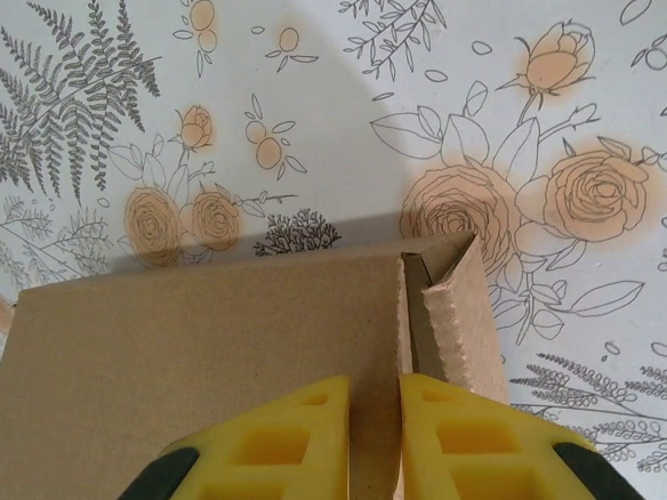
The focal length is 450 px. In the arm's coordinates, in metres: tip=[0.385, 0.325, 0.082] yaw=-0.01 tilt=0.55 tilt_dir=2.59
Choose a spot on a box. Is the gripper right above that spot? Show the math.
Box: at (120, 364)
Spot straight below the gripper: (374, 397)
Error right in the picture ≈ -0.096 m
Error up in the picture ≈ -0.016 m (measured parallel to the ground, though from here the point appears above the landing spot)
Picture right, in the arm's axes = (cos(yaw), sin(yaw)) = (cos(-0.01), sin(-0.01)) = (1.000, -0.010)
Picture up, in the arm's axes = (-sin(yaw), cos(yaw)) = (0.010, 1.000)
Move = error right × picture right + error up × picture up = -0.096 × (1.000, -0.010) + (-0.016) × (0.010, 1.000) = (-0.096, -0.015) m
Goal = tip + move = (0.385, 0.325) + (-0.096, -0.015) = (0.289, 0.310) m
Distance to move = √((-0.096)² + (-0.015)²) = 0.097 m
Lined up (within 0.02 m)? 0.097 ≥ 0.02, so no
